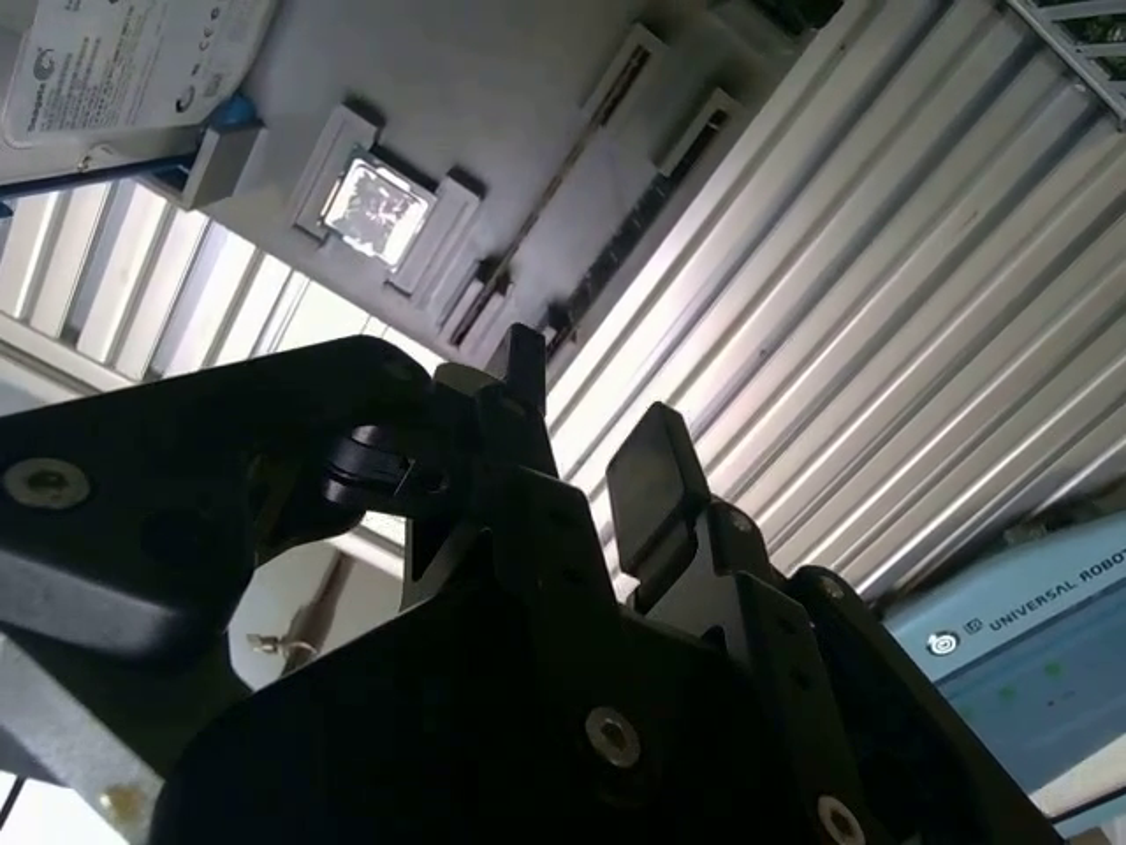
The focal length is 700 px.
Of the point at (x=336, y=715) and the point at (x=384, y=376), the point at (x=336, y=715) is higher.
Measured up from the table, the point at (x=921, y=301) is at 0cm.
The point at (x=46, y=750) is 26cm above the table.
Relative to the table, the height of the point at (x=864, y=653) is 23cm.
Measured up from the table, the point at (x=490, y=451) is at 21cm.
